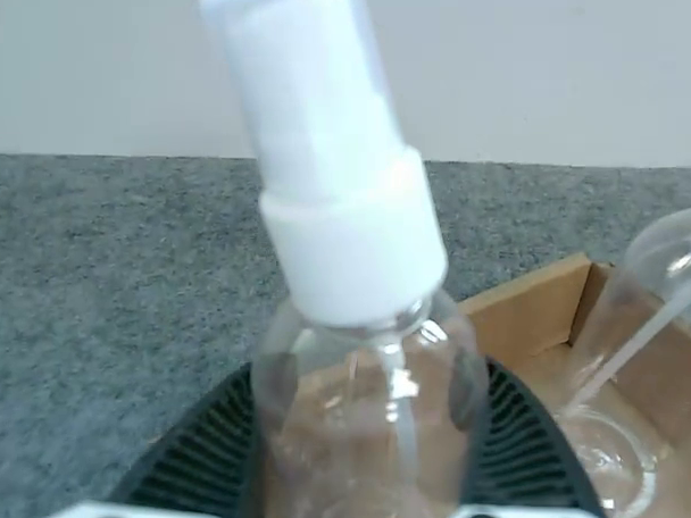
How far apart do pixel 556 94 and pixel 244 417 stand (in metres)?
0.24

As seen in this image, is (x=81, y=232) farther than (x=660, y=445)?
Yes

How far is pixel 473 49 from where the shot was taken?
249mm

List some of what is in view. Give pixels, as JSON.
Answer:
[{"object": "capped bottle", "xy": [360, 365]}]

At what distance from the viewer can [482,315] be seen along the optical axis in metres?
0.16

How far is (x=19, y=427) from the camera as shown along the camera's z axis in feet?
0.57

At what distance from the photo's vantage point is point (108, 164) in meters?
0.28

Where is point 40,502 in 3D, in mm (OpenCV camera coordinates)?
(-92, 73, 156)

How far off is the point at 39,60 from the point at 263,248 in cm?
14.8

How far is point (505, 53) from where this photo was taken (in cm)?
25.0

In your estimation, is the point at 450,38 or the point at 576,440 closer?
the point at 576,440

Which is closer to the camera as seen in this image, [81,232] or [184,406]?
[184,406]

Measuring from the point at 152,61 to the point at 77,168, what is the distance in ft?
0.24

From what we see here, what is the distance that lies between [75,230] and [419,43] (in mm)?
186

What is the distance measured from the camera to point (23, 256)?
0.23 m

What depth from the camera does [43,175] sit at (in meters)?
0.28

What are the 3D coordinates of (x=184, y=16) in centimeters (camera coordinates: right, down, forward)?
(-7.5, -11.3, 24.3)

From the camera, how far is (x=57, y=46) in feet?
0.83
